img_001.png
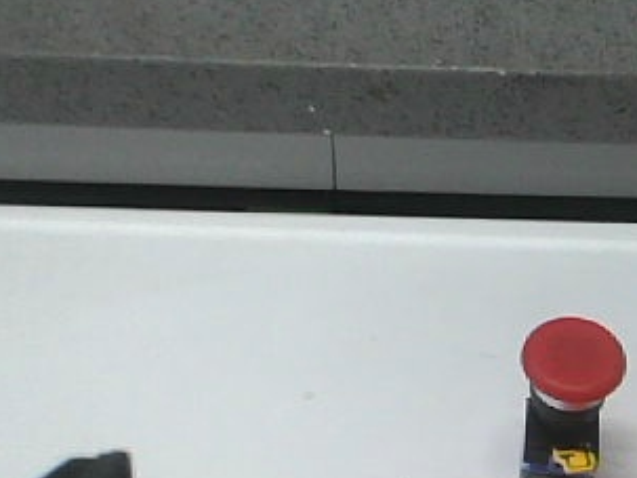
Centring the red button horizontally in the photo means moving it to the left.
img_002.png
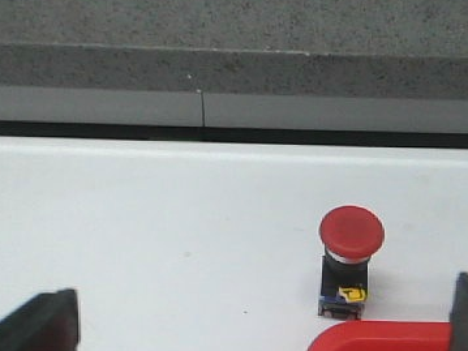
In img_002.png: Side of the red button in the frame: right.
